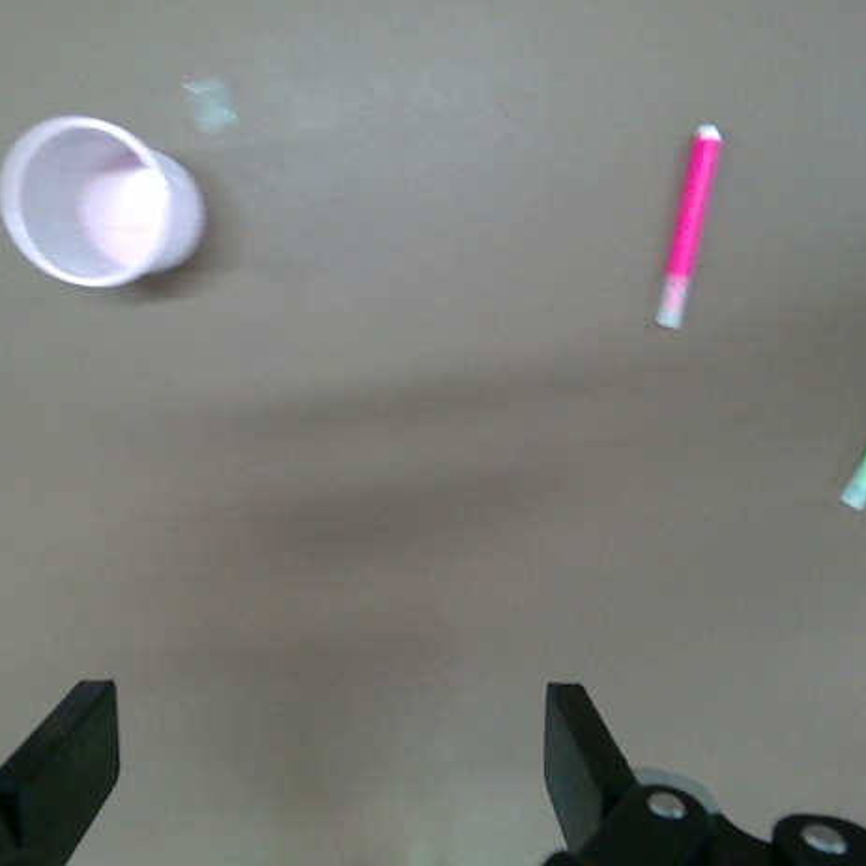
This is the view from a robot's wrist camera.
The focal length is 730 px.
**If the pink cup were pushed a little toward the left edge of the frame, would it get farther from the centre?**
Yes.

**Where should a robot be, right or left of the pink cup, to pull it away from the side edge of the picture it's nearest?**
Right.

